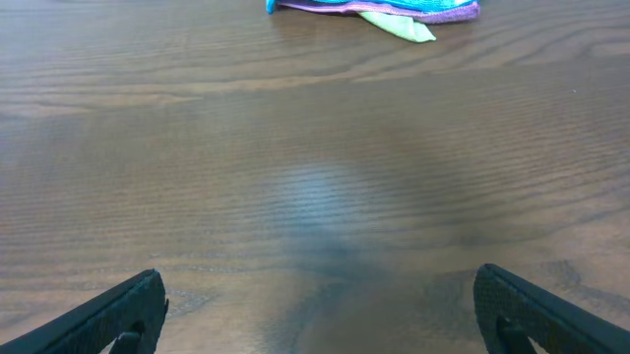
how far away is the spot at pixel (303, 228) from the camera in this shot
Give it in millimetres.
214

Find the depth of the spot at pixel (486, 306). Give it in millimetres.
88

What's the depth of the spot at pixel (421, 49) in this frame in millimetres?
311

